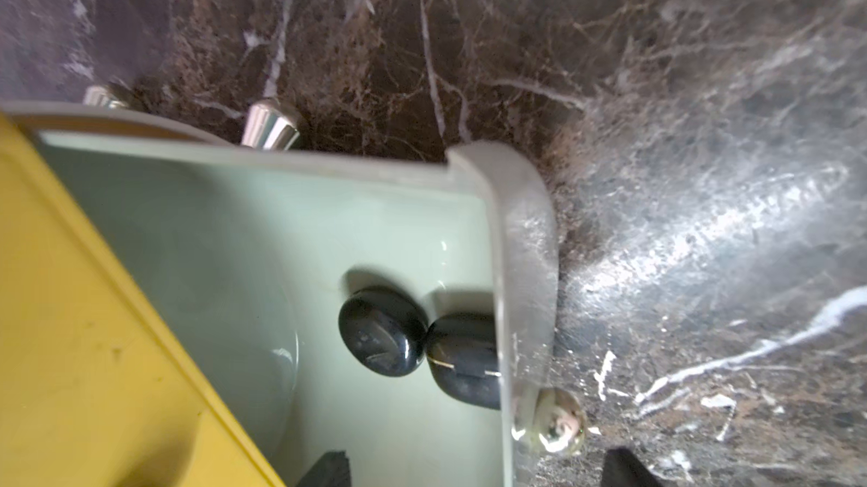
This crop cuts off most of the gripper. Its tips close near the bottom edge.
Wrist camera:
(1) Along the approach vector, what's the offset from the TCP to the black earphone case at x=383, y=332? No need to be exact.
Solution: 0.08 metres
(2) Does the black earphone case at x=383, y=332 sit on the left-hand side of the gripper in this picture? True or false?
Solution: True
